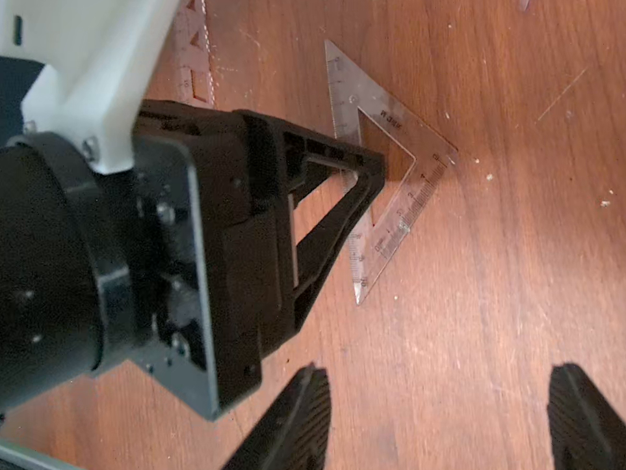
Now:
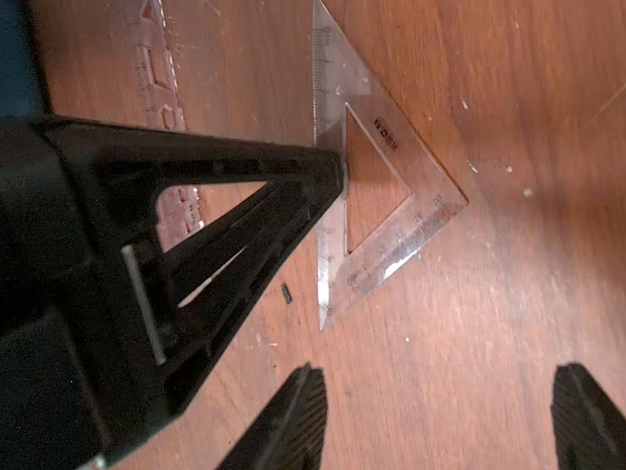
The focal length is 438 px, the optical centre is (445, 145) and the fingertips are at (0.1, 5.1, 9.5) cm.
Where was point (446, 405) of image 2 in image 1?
[424, 349]
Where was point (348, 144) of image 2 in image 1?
[364, 143]
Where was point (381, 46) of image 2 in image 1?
[388, 72]
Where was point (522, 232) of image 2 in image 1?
[484, 207]
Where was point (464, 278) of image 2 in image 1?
[442, 243]
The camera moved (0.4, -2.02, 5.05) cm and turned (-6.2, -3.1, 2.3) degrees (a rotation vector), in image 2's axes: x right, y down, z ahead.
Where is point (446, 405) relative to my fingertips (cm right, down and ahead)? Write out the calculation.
In image 1: (424, 349)
Lens distortion: small
Without the rotation = (424, 349) rotated by (6.2, 3.1, -2.3) degrees = (455, 294)
Disparity in y = 294 − 405 = -111 px
Pixels from centre = 294 − 145 = 149 px
Depth = (focal length × move down − pixels from centre × move ahead) ÷ disparity = (438 × (-2.02) − 149 × 5.05) ÷ (-111) = (-884.76 − 752.45) ÷ (-111) = -1637.21 ÷ (-111) = 14.7 cm
Right of the camera ≈ 0.0 cm
Down from the camera ≈ 8.1 cm
From the fingertips = (right, down, depth) − fingertips = (0.0, 8.1, 14.7) − (0.1, 5.1, 9.5) = (-0.1, 3.0, 5.2) cm
Would closing now pinch that exact spot? no
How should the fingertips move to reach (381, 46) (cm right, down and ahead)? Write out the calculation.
In image 1: (388, 72)
Lens distortion: small
Without the rotation = (388, 72) rotated by (6.2, 3.1, -2.3) degrees = (407, 25)
Disparity in x = 407 − 381 = 26 px
Pixels from centre = 407 − 445 = -38 px
Depth = (focal length × move right − pixels from centre × move ahead) ÷ disparity = (438 × 0.4 − (-38) × 5.05) ÷ 26 = (175.2 − (-191.9)) ÷ 26 = 367.1 ÷ 26 = 14.1 cm
Right of the camera ≈ -2.1 cm
Down from the camera ≈ -3.0 cm
From the fingertips = (right, down, depth) − fingertips = (-2.1, -3.0, 14.1) − (0.1, 5.1, 9.5) = (-2.2, -8.1, 4.6) cm
Would closing now pinch that exact spot? no
